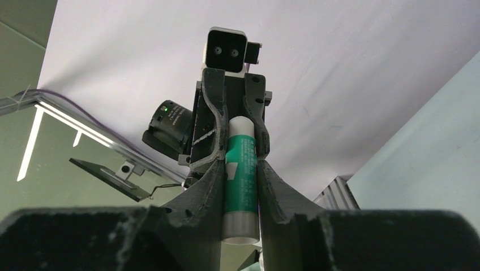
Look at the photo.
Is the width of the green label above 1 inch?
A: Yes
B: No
B: No
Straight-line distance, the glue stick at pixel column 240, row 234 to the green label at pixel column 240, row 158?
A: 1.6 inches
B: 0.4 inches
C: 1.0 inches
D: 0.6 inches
A: 1.6 inches
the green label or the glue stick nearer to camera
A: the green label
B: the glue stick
B: the glue stick
